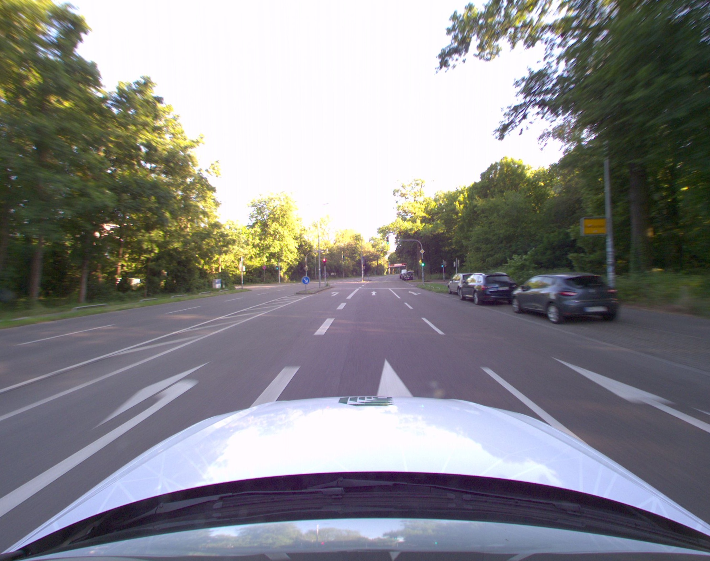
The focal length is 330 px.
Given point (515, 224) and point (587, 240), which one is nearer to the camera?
point (587, 240)

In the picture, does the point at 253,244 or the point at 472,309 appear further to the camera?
the point at 253,244

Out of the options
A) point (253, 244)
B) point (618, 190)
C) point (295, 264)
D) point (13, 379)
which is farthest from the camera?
point (295, 264)

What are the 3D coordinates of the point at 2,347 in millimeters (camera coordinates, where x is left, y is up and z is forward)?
(8021, -1492, 7668)

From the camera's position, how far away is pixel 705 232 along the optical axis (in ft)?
43.0

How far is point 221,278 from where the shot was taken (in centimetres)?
3780

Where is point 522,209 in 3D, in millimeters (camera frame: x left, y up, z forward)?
(-14858, 6293, 28780)

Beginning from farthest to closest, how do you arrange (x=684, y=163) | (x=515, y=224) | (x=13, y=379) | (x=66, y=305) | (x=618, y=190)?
(x=515, y=224) → (x=66, y=305) → (x=618, y=190) → (x=684, y=163) → (x=13, y=379)

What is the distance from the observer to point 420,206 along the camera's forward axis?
172 feet

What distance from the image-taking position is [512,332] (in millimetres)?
8335

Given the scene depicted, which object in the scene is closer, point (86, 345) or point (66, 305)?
point (86, 345)

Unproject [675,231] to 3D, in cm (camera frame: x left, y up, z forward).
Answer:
(-1386, 210, 1392)

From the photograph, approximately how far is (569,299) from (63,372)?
37.4 ft

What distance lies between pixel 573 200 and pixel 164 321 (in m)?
34.4

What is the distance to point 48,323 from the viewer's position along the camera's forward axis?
38.3 feet

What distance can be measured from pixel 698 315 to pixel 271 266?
5167 cm

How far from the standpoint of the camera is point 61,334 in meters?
9.32

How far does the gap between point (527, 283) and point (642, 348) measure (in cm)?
519

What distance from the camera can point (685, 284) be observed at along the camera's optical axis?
11484mm

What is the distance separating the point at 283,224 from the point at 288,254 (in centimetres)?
561

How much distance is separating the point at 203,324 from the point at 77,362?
446cm

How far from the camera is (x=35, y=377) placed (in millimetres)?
5217

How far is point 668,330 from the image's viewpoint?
302 inches
